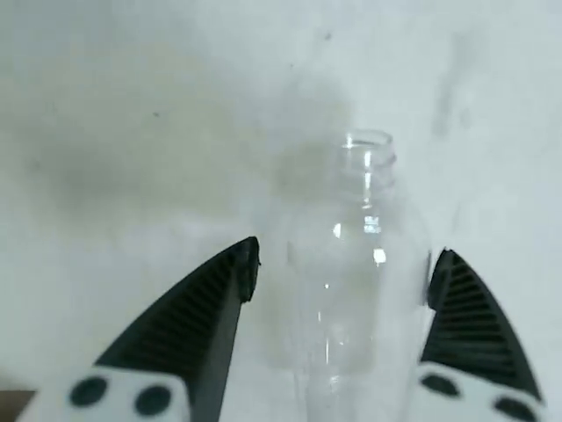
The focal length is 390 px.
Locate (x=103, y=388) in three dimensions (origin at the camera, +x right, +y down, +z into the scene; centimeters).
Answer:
(-3.5, 3.3, 7.4)

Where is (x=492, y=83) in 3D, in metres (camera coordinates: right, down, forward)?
(0.065, -0.041, 0.128)

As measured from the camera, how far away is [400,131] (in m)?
0.132

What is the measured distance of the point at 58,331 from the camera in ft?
0.523

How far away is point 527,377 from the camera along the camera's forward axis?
0.256 feet

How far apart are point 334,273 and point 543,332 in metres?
0.100

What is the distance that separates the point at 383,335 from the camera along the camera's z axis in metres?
0.157

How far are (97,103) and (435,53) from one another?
107 millimetres

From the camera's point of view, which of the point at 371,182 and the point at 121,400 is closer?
the point at 121,400

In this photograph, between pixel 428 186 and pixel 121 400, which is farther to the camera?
pixel 428 186

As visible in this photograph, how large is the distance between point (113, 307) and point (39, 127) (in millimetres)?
71

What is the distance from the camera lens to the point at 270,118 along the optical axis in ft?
0.422

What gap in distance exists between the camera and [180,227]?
0.143 metres

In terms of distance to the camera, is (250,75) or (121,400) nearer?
(121,400)

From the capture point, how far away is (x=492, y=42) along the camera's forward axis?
4.83 inches

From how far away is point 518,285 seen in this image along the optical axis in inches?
6.26

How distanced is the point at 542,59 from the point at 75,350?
20.1cm

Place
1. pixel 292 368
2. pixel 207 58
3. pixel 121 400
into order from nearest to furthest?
pixel 121 400
pixel 207 58
pixel 292 368

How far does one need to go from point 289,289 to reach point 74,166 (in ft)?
0.284

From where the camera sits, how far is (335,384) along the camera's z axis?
16.6 cm

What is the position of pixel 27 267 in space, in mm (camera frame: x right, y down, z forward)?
(-97, 21, 148)

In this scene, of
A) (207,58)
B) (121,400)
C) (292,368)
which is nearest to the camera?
(121,400)

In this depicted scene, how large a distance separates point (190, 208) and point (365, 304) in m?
0.074
